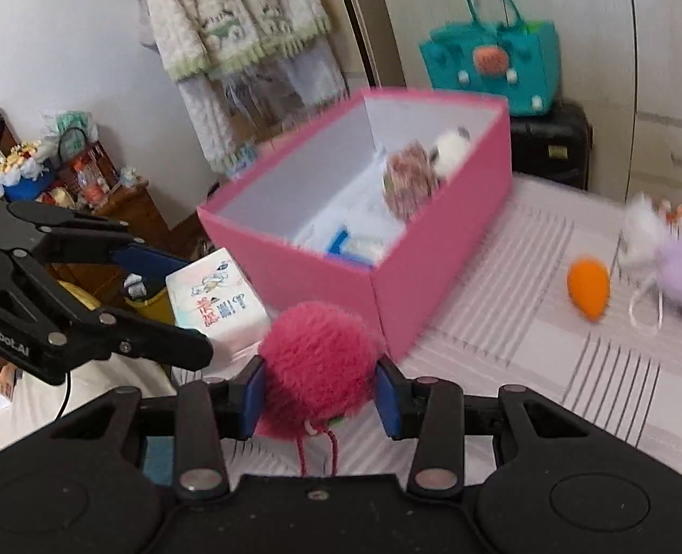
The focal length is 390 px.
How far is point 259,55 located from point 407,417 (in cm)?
122.6

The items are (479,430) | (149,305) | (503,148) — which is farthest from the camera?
(149,305)

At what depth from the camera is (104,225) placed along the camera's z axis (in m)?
0.222

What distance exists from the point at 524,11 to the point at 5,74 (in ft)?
5.742

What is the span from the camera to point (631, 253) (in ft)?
0.967

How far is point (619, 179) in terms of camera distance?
3.109 ft

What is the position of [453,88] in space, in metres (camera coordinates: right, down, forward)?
(0.284, -0.465, 0.887)

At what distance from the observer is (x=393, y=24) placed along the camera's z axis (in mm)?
1014

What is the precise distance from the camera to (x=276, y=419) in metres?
0.132

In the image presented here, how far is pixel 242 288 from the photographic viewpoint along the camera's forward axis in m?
0.197

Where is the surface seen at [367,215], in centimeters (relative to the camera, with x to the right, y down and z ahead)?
(3.2, -7.3, 47.4)

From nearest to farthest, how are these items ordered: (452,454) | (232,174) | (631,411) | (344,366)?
1. (452,454)
2. (344,366)
3. (631,411)
4. (232,174)

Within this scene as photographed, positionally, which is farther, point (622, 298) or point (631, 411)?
point (622, 298)

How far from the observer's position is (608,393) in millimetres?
247

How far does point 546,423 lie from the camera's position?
0.252ft

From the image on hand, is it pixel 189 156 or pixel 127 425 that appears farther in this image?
pixel 189 156

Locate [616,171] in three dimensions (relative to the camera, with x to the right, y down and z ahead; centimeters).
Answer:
(81.1, -30.6, 93.9)

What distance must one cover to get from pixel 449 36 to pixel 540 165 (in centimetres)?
37.4

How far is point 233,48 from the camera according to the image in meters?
1.015

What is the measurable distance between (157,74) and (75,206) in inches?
27.65

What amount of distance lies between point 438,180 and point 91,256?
1.093 feet

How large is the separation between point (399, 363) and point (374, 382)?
0.642 ft

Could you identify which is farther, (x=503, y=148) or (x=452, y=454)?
(x=503, y=148)
